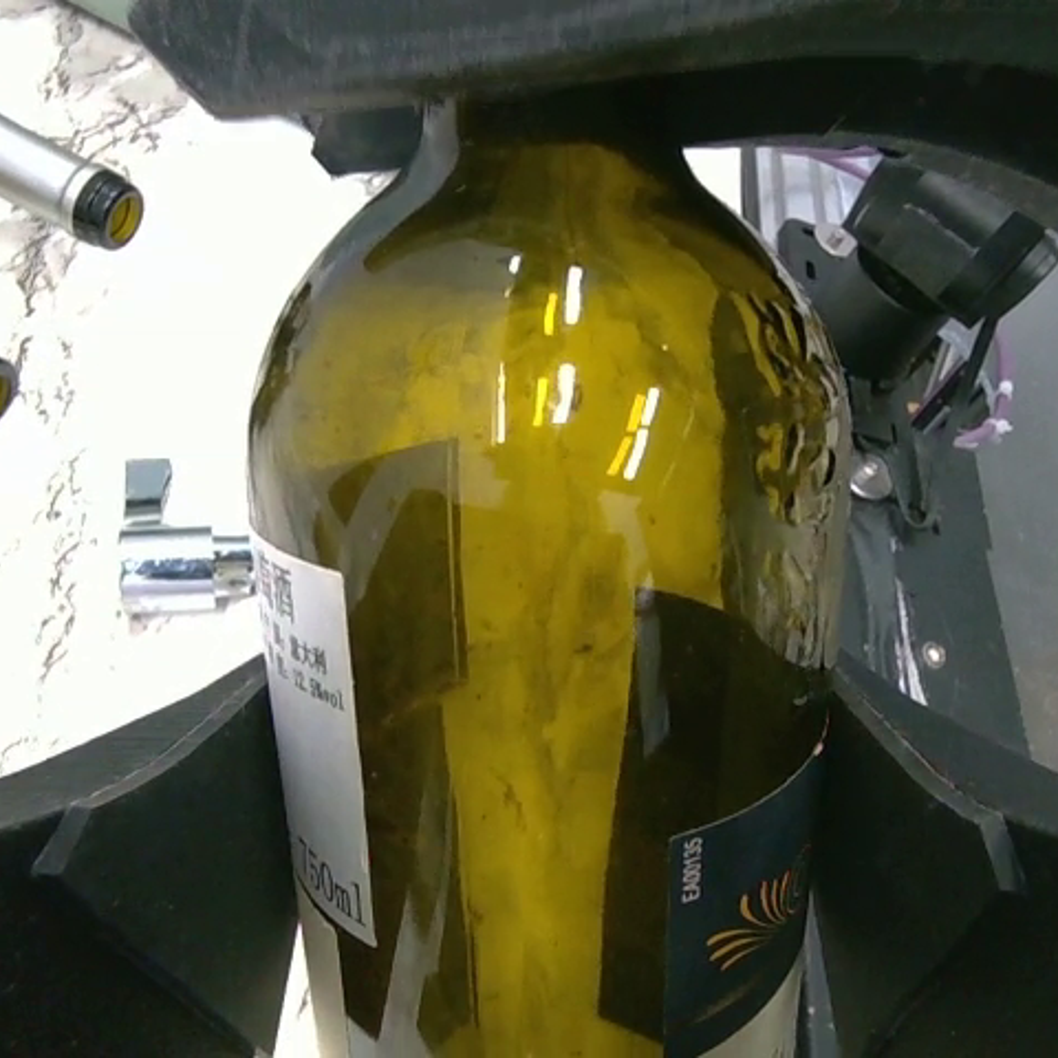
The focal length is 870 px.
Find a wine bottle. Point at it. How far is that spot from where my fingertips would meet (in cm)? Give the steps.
Where the fingertips would meet: at (561, 649), depth ≈ 14.9 cm
Wine bottle: at (552, 408), depth ≈ 8.0 cm
Forward = object depth − fingertip depth = 8.0 − 14.9 = -6.9 cm
Right of the fingertips ≈ 0.2 cm
Down from the fingertips ≈ -3.1 cm
Distance = √(forward² + right² + down²) = √((-6.9)² + 0.2² + (-3.1)²) = 7.6 cm
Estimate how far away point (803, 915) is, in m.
0.12
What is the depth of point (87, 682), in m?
0.28
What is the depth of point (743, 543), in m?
0.09
